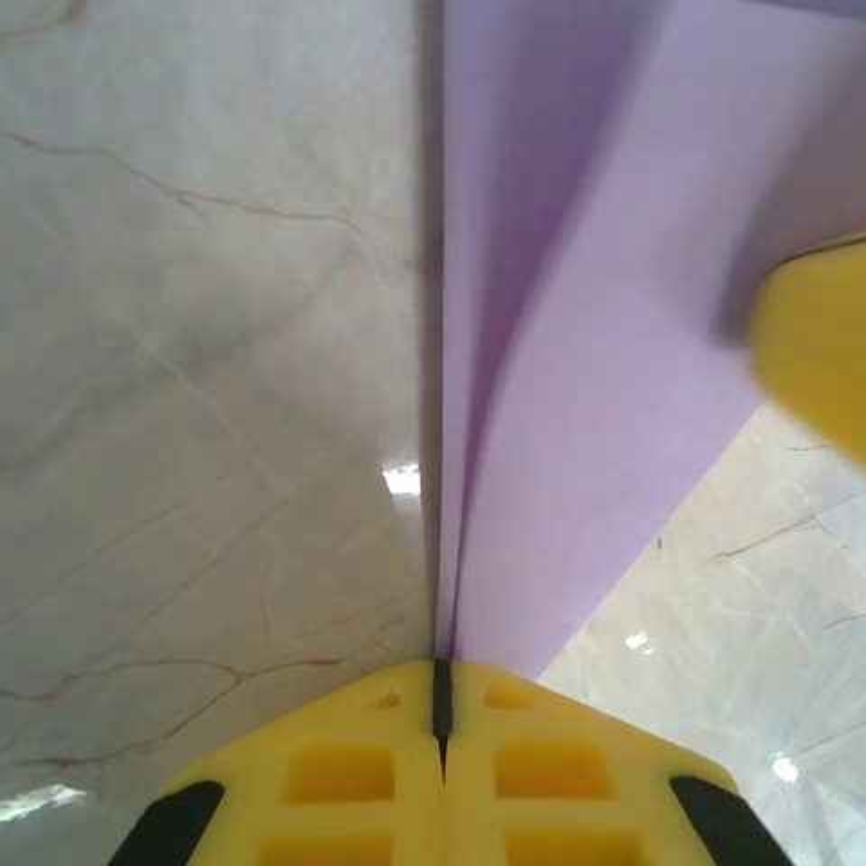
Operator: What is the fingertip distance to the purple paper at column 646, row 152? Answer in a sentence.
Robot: The gap from the gripper tips to the purple paper at column 646, row 152 is around 2.8in.
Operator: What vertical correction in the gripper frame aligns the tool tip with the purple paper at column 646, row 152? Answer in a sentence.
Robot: The up/down offset of the purple paper at column 646, row 152 from the tool axis, in the end effector's frame, is 2.6in up.
